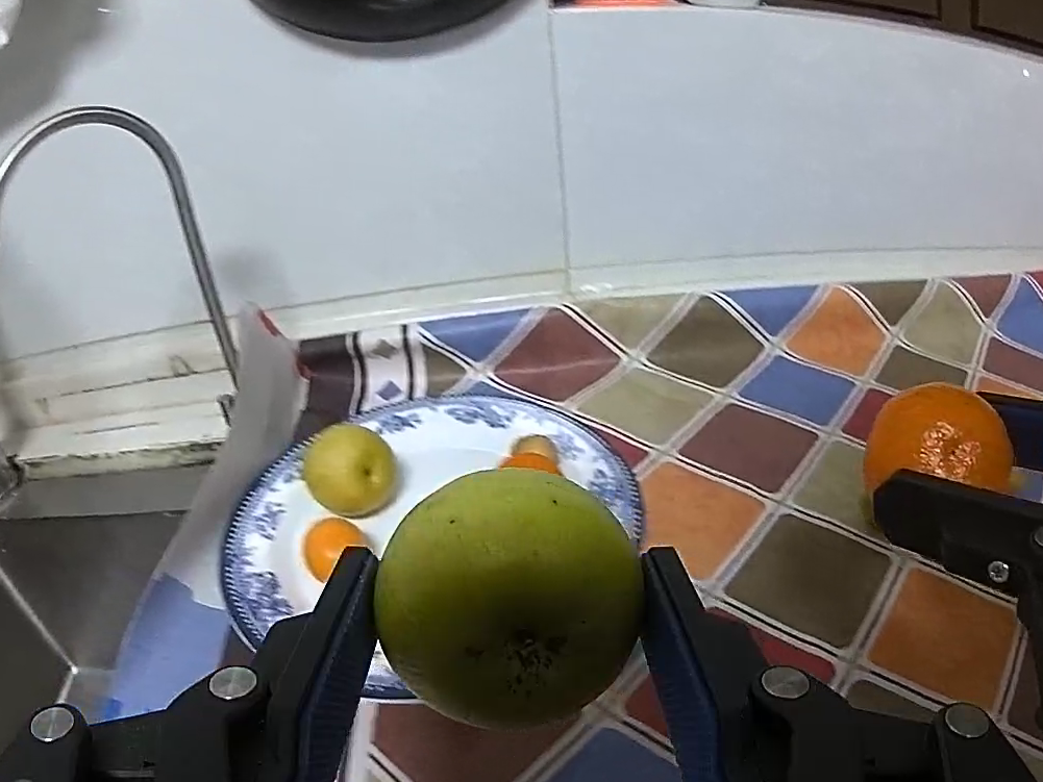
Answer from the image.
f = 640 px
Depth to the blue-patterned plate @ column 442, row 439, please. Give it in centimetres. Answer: ~38.2 cm.
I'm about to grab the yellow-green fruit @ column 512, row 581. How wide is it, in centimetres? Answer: ~4.6 cm.
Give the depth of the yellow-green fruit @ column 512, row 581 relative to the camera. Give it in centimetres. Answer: ~9.7 cm.
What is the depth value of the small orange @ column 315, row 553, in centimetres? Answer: ~28.2 cm.
